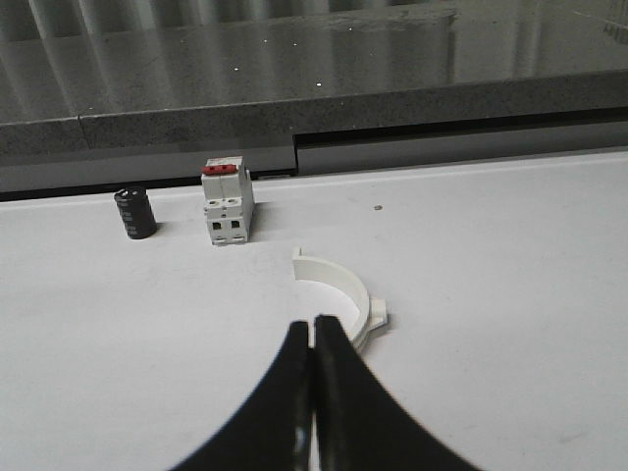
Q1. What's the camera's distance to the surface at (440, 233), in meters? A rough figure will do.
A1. Roughly 0.45 m.

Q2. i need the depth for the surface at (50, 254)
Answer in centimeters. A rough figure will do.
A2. 48 cm or so.

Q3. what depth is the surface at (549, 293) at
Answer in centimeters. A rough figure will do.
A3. 37 cm from the camera.

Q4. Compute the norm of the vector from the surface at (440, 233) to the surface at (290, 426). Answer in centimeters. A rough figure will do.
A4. The distance is about 40 cm.

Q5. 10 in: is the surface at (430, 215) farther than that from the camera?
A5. yes

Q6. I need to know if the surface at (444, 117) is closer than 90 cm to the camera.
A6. yes

